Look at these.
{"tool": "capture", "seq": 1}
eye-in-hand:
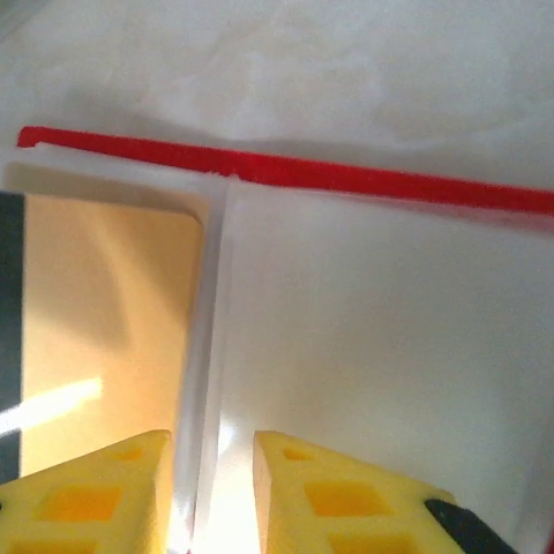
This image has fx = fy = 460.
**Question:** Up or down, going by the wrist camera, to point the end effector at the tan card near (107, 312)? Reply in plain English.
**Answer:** Up in the wrist-cam view.

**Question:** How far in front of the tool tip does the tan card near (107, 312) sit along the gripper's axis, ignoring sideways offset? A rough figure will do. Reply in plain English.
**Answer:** 17 millimetres along the approach axis.

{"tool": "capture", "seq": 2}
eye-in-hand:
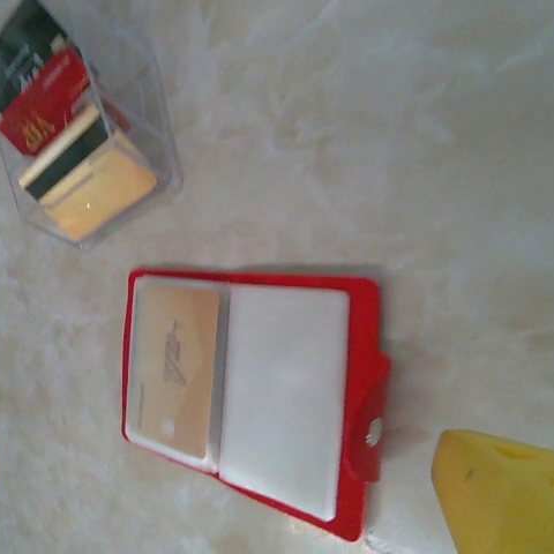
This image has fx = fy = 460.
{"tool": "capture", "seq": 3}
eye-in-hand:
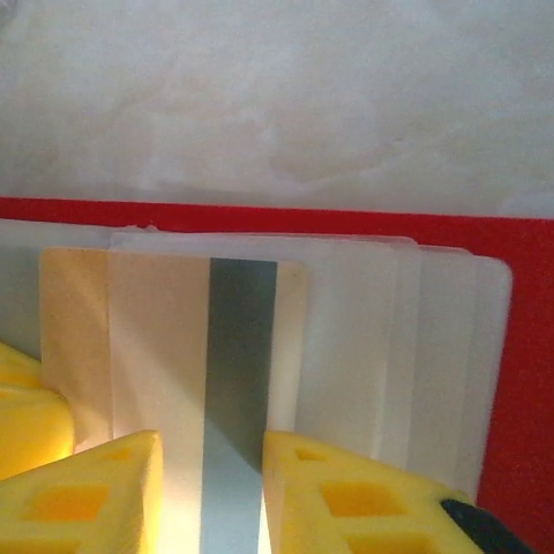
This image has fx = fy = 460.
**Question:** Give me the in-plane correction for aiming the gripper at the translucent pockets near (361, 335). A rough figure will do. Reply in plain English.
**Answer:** That's 26 millimetres to the right and 29 millimetres up.

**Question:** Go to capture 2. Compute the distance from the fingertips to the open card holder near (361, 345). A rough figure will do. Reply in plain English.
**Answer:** Around 111 millimetres, I'd say.

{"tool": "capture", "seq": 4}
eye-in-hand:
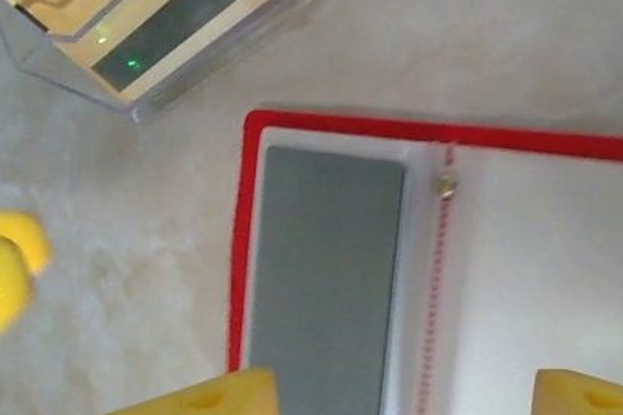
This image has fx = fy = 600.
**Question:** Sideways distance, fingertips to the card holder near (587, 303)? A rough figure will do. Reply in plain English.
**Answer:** Best guess: 42 millimetres to the right.

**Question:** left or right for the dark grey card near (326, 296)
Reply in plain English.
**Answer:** Left.

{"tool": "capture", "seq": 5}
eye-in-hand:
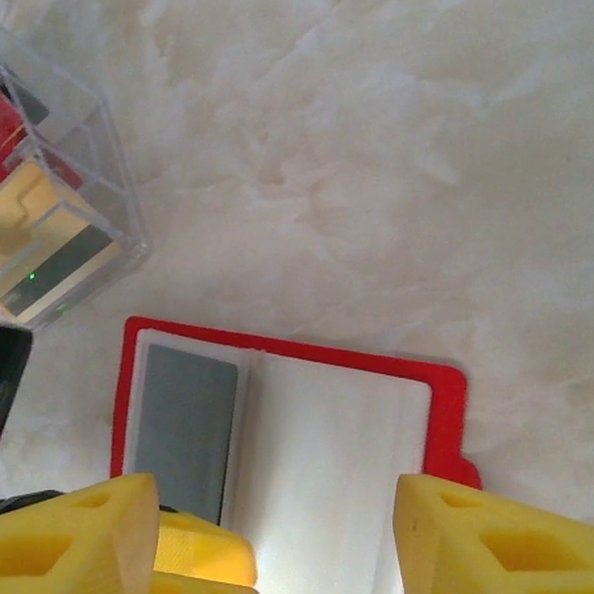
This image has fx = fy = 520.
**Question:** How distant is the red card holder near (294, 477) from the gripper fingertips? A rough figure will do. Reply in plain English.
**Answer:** Around 107 millimetres to the red card holder near (294, 477).

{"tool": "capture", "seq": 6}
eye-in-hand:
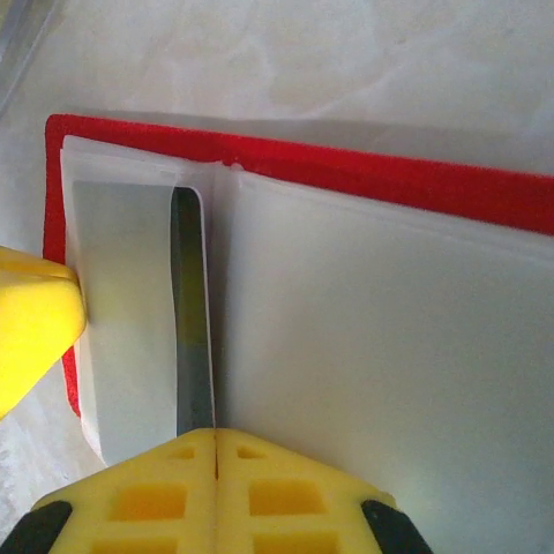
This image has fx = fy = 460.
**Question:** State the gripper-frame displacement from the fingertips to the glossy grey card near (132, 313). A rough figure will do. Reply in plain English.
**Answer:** Looks like 22 millimetres to the left, 11 millimetres up and 38 millimetres forward.

